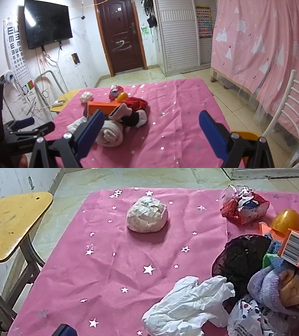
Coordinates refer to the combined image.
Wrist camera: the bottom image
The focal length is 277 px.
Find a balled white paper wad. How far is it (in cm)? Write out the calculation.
Pixel: (147, 214)
Endpoints: (147, 195), (147, 233)
Size in the image = 233 − 195 = 38 px
Real size ≈ 5.0 cm
Depth = focal length × real size ÷ size in the image = 277 × 5.0 ÷ 38 = 36.4 cm
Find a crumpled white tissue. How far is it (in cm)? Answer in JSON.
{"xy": [189, 316], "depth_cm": 23.7}
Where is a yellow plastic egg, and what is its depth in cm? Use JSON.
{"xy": [286, 221], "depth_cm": 32.2}
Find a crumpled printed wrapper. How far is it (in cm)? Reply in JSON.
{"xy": [257, 324], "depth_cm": 20.3}
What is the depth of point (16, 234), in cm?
71.2
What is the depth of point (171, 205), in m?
0.41
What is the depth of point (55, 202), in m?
1.98
